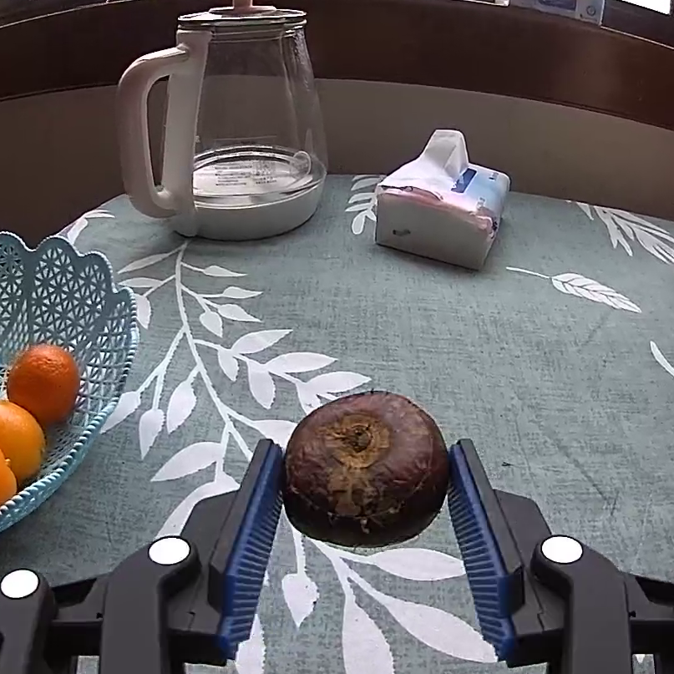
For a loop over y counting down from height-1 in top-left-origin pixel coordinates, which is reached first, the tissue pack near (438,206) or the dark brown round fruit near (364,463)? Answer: the dark brown round fruit
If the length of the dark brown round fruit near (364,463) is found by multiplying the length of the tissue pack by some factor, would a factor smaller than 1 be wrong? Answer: no
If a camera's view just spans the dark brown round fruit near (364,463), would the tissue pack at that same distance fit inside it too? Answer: no
